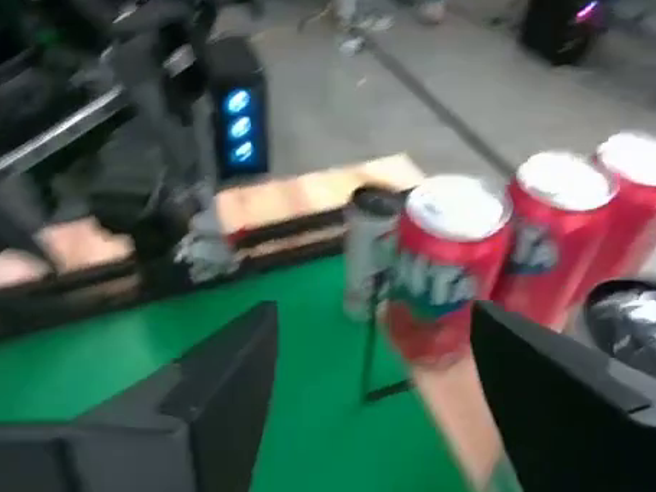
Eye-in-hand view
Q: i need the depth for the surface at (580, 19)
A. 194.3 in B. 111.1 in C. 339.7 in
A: B. 111.1 in
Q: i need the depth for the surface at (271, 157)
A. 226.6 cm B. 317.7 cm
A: A. 226.6 cm
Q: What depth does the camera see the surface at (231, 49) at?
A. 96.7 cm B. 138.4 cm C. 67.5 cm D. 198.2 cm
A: D. 198.2 cm
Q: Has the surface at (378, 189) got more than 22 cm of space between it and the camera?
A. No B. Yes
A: B. Yes
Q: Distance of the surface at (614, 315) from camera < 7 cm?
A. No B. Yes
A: A. No
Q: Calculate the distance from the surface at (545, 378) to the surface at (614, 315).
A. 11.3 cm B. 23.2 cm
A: A. 11.3 cm
